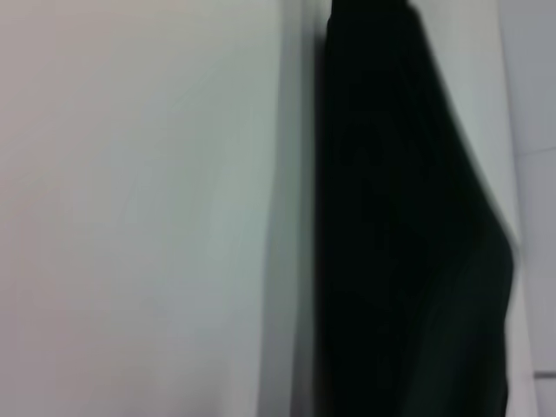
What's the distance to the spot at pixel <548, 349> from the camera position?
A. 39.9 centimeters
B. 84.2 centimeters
B. 84.2 centimeters
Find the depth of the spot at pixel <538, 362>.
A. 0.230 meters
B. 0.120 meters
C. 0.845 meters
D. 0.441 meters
C. 0.845 meters
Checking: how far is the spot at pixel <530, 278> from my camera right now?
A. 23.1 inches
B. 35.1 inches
B. 35.1 inches
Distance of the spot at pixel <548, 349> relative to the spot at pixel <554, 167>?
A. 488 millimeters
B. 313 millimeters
B. 313 millimeters
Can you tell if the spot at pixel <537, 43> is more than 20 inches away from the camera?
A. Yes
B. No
A. Yes
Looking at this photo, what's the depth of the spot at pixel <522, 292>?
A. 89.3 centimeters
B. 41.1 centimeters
A. 89.3 centimeters
